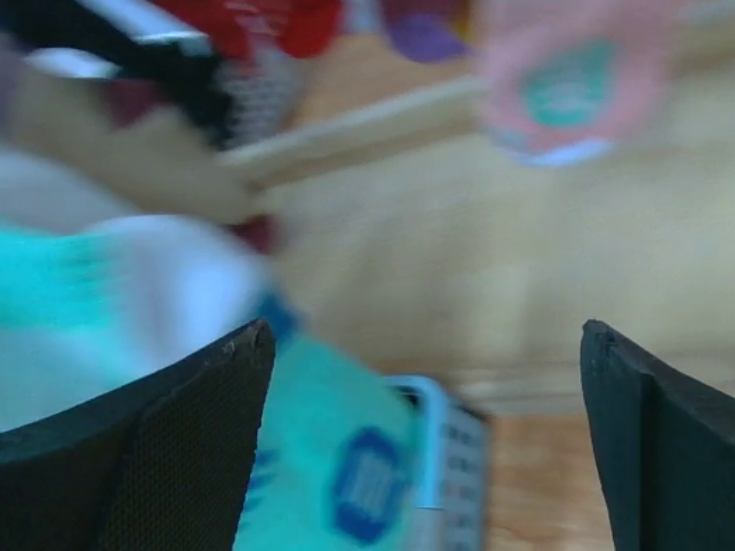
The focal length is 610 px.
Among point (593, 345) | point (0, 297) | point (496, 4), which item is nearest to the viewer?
point (593, 345)

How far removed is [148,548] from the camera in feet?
0.31

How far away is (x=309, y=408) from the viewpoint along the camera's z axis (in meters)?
0.25

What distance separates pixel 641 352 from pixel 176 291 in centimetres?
13.5

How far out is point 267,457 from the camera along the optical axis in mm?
238

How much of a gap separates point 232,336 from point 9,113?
332mm

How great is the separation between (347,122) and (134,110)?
0.17 metres

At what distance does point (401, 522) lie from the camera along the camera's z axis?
0.923 ft

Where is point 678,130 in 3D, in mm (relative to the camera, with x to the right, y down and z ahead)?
(199, -93, 361)

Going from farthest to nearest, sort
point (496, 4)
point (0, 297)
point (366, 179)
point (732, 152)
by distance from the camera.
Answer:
point (366, 179) > point (732, 152) > point (496, 4) > point (0, 297)

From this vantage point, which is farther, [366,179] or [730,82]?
[366,179]

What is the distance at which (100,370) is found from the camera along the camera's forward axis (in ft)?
0.59

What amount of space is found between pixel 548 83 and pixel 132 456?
24.2 centimetres

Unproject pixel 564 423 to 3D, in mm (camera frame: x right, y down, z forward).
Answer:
(114, 86, 340)

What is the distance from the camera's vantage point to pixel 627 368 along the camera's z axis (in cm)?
10.5

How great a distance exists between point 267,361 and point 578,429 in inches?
9.59

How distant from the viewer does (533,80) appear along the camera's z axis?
26.6cm

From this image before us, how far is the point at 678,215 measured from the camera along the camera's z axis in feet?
1.12

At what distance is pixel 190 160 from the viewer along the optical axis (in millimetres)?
477

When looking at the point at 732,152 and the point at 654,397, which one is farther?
the point at 732,152

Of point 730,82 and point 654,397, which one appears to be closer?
point 654,397

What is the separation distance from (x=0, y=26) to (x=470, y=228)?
313 mm

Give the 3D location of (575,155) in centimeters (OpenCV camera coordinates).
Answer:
(10.8, -6.2, 29.9)
